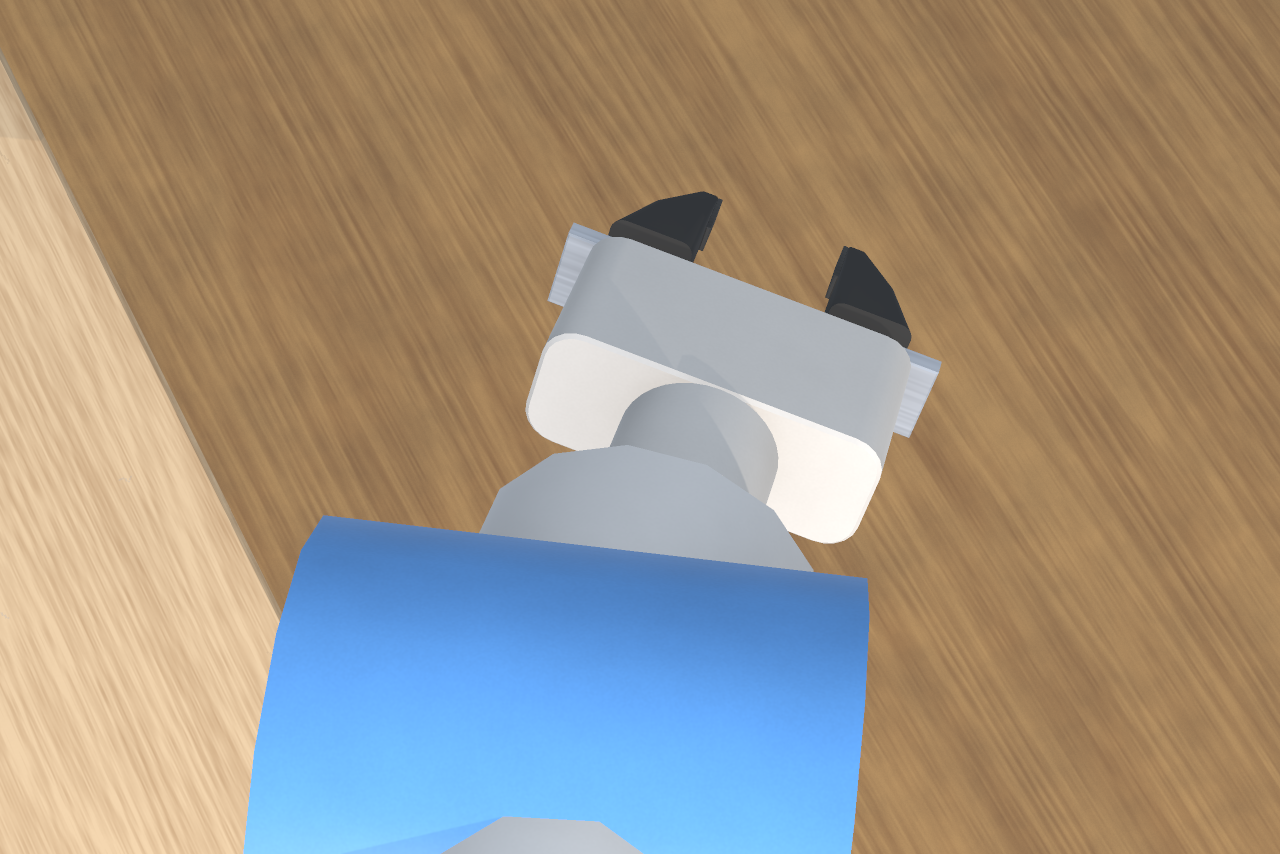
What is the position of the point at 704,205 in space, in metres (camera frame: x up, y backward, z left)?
(0.061, -0.694, -0.018)

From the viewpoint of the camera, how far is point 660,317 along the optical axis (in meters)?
0.639

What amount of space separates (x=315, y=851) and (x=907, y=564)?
118.2cm

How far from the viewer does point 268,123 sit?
1.776 meters

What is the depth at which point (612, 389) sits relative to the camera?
632 mm

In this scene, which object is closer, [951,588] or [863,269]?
[863,269]

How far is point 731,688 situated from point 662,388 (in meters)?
0.142

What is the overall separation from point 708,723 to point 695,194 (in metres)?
0.243

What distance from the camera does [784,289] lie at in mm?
1727

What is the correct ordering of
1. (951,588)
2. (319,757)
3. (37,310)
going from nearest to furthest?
(319,757) < (37,310) < (951,588)

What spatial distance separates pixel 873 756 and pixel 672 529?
1.072 m

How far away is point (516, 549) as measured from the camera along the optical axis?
0.530 metres

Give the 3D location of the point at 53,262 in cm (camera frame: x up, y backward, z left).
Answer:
(5.5, -84.3, 19.5)

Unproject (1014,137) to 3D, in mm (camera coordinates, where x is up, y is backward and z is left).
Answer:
(203, -1777, -263)

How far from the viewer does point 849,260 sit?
2.276 feet

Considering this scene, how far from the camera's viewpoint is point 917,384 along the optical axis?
666 mm

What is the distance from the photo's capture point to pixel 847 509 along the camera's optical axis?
637mm

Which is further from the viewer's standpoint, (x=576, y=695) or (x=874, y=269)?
(x=874, y=269)

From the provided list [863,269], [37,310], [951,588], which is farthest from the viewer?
[951,588]

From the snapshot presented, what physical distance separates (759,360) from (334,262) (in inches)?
44.32

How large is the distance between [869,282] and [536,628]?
8.33 inches

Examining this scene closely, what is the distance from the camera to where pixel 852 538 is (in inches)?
65.12

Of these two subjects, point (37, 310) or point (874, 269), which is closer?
point (874, 269)
